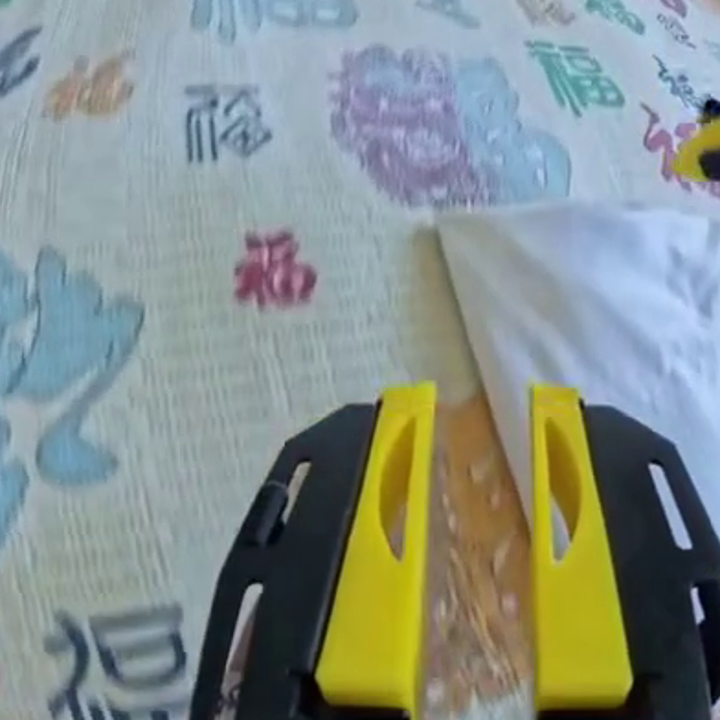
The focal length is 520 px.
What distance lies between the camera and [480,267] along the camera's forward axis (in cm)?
29.3

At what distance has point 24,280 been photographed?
0.790 feet

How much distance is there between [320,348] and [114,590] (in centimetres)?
15.0

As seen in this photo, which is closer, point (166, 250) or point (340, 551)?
point (340, 551)

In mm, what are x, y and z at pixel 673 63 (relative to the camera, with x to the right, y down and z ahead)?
(333, -345, 450)

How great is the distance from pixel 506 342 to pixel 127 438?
19.9 centimetres

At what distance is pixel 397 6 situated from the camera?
0.37m

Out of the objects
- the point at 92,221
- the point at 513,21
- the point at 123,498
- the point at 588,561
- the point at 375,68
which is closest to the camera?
the point at 588,561

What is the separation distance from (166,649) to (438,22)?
1.520 ft

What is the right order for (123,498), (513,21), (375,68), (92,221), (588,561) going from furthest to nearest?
(513,21) > (375,68) > (92,221) > (123,498) > (588,561)

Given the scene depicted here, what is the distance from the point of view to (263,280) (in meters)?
0.27

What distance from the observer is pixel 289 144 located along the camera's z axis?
300 mm

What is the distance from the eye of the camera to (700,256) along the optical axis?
0.34m

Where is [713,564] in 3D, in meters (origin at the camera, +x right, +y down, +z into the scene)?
(0.054, 0.033, 0.064)

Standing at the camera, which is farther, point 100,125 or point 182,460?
point 100,125

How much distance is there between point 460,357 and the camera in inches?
10.98

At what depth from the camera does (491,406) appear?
27.0 cm

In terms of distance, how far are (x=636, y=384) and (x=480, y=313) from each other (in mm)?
107

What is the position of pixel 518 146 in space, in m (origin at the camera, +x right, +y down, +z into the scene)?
(0.109, -0.156, 0.339)

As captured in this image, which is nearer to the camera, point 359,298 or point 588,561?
point 588,561

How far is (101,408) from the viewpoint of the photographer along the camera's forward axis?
231 mm

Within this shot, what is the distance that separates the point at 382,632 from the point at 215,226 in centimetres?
24.7

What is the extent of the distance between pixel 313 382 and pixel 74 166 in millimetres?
187
